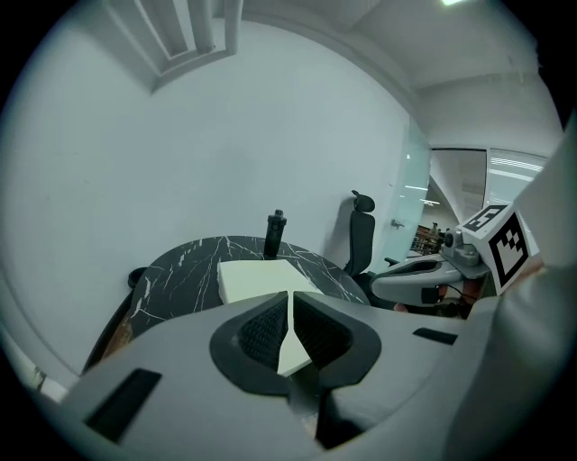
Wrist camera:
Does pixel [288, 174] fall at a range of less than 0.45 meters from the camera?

no

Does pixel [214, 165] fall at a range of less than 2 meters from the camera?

yes

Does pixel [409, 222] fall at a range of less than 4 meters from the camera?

yes

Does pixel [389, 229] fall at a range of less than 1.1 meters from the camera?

no

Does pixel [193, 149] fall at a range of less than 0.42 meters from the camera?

no

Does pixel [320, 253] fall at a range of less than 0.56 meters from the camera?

no

